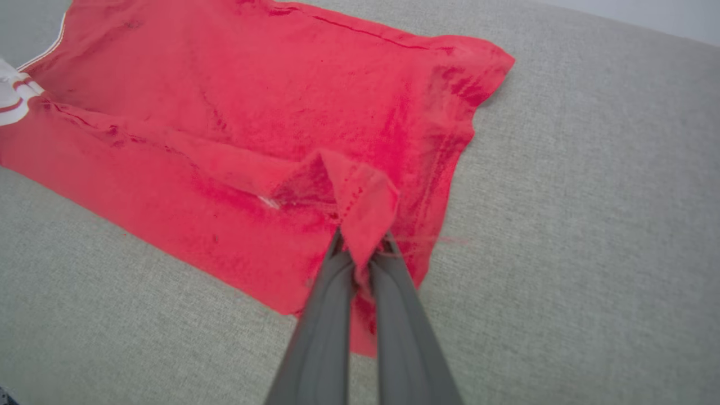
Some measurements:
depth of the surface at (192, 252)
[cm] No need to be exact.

17 centimeters

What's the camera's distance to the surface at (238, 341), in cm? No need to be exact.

15 centimeters

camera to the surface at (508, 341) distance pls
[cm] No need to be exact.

14 centimeters

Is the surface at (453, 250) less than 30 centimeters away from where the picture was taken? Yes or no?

yes

